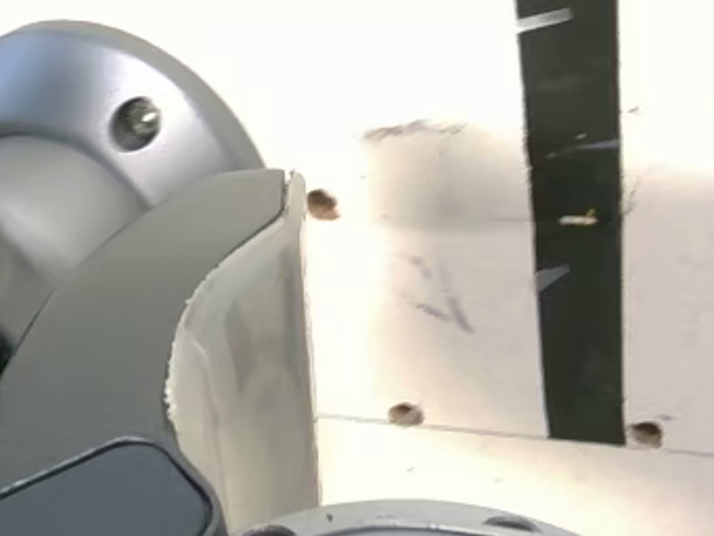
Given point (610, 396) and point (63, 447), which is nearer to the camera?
point (63, 447)

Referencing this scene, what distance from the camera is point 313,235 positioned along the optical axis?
0.22 metres

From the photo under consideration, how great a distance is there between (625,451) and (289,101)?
13.0cm

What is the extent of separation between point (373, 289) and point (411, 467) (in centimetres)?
6.5

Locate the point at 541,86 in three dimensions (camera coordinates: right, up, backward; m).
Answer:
(0.040, 0.040, -0.181)

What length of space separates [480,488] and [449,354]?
51mm

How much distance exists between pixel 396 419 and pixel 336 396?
19mm

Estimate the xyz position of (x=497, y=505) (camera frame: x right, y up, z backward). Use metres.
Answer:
(0.042, -0.072, -0.253)

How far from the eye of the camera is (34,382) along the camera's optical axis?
0.08m

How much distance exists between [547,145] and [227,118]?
7.8 cm

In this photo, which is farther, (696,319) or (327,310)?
(327,310)

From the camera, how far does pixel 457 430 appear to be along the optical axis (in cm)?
24.2

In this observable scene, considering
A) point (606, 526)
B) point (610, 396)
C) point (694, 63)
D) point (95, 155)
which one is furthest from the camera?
point (606, 526)

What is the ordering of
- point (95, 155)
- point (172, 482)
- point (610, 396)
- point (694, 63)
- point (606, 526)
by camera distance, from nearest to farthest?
point (172, 482) → point (694, 63) → point (95, 155) → point (610, 396) → point (606, 526)

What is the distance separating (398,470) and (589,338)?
0.08 m

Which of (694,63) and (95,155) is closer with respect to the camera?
(694,63)

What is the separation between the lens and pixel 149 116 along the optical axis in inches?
7.81

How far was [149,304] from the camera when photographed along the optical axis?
0.290 ft

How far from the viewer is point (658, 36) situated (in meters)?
0.17

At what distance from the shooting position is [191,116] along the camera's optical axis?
197mm

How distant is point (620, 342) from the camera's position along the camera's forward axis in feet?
0.69

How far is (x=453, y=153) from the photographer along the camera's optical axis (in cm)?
19.5

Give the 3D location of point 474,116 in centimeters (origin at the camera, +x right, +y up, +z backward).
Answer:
(2.6, 3.5, -18.8)
